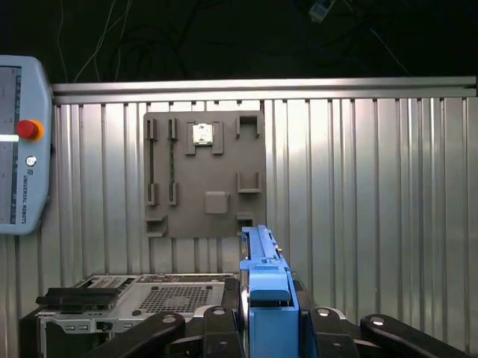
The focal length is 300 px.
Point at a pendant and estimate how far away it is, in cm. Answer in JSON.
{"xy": [22, 142], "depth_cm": 48.0}
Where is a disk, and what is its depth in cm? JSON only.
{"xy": [266, 287], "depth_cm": 12.0}
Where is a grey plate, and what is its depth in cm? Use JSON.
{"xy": [205, 175], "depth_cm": 51.1}
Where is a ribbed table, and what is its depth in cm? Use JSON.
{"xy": [373, 186], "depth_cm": 52.2}
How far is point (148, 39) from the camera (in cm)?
133.9
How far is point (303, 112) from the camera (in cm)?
52.0
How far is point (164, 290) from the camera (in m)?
0.435
